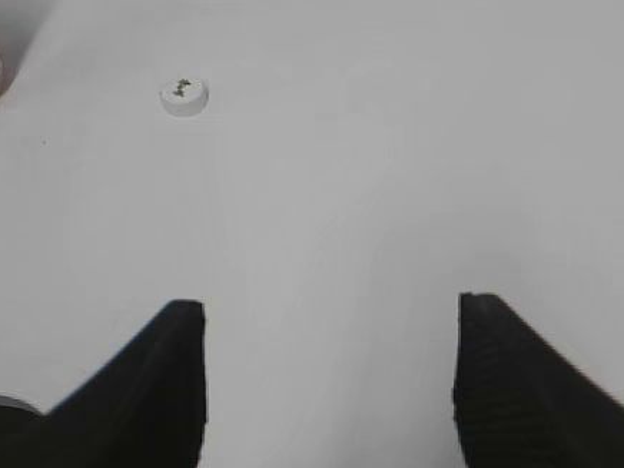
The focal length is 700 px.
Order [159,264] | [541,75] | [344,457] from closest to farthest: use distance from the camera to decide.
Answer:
[344,457] < [159,264] < [541,75]

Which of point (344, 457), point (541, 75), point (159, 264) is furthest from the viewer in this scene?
point (541, 75)

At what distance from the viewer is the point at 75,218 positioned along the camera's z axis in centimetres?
40.0

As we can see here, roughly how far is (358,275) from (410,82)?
14.5cm

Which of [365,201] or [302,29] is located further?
[302,29]

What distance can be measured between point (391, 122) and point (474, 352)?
1.108ft

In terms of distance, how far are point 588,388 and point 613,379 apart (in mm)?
290

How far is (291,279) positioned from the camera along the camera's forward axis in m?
0.38

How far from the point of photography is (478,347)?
4.14 inches

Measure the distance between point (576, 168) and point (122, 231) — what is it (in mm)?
266

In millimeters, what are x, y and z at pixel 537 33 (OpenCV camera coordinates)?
(154, -137, 471)

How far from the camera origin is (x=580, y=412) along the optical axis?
3.22 inches

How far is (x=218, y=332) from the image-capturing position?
1.198 ft

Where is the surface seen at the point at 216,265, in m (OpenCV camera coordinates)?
(-0.051, 0.017, 0.384)

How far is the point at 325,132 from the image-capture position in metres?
0.43

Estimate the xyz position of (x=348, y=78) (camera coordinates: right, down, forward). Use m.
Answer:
(0.024, -0.102, 0.453)

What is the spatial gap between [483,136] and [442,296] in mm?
113

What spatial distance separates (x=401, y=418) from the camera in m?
0.34

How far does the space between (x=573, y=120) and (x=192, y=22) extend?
0.26 meters

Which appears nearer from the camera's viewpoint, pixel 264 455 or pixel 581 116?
pixel 264 455

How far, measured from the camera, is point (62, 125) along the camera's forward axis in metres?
0.43

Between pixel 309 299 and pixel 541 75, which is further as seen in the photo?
pixel 541 75

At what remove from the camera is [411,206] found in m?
0.40
